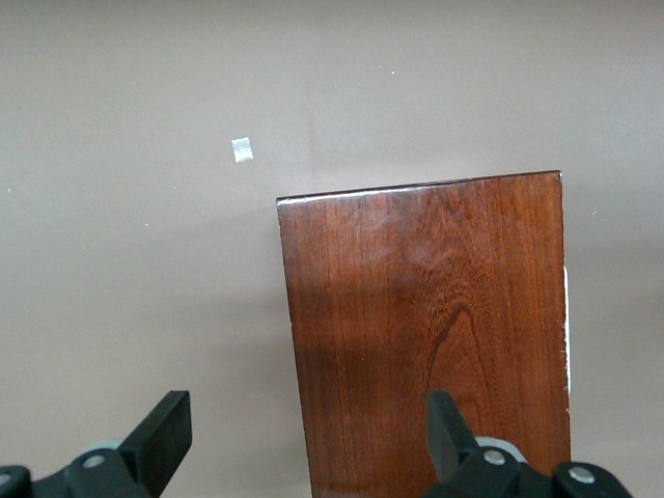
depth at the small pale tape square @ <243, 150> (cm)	54.5
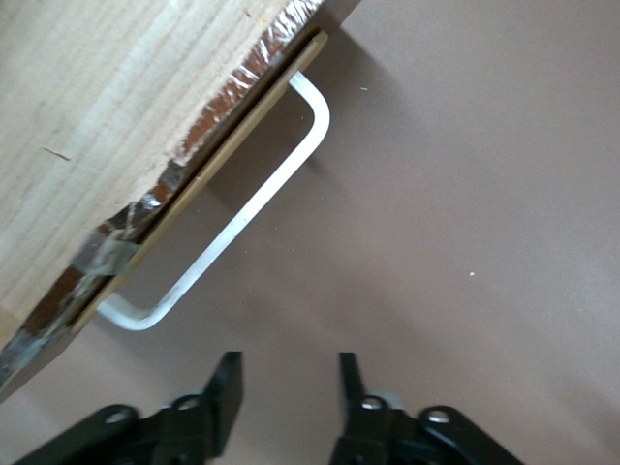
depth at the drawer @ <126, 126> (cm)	21.2
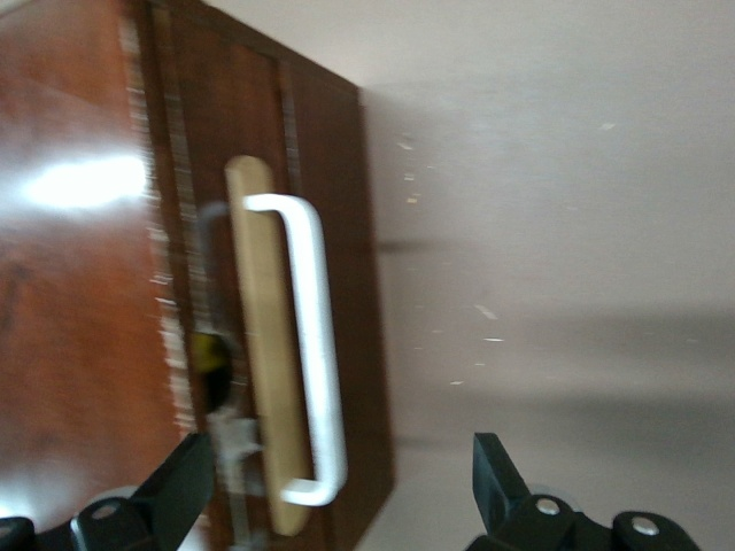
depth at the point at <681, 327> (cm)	28.8
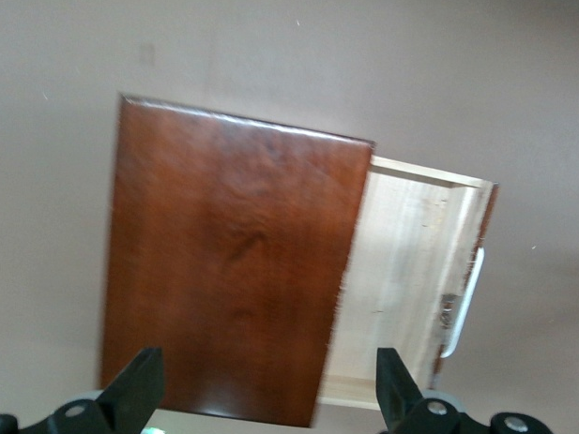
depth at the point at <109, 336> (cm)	40.2
